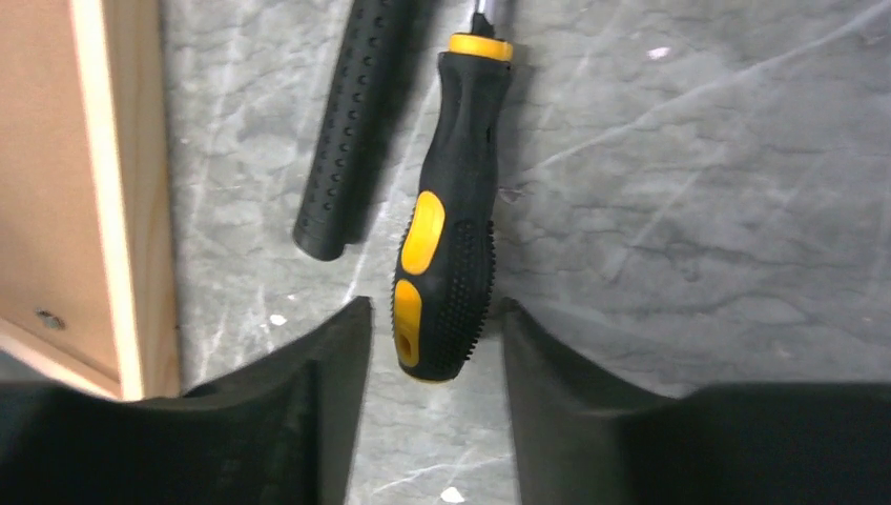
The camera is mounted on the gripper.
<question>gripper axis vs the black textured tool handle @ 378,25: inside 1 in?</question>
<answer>No.</answer>
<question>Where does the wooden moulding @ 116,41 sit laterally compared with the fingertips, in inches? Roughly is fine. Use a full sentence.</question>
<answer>Measured left/right from the fingertips, the wooden moulding @ 116,41 sits 4 in to the left.</answer>
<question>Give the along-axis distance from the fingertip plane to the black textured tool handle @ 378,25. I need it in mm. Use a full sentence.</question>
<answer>Looking down the gripper's axis, the fingertips are behind the black textured tool handle @ 378,25 by 44 mm.</answer>
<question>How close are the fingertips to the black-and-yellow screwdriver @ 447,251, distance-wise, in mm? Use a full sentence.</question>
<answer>The black-and-yellow screwdriver @ 447,251 sits 30 mm from the gripper's fingertips.</answer>
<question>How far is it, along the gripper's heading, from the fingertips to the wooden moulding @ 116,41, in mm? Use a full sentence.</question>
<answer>The forward offset of the wooden moulding @ 116,41 from the gripper's fingertips along the gripper's pointing direction is 74 mm.</answer>
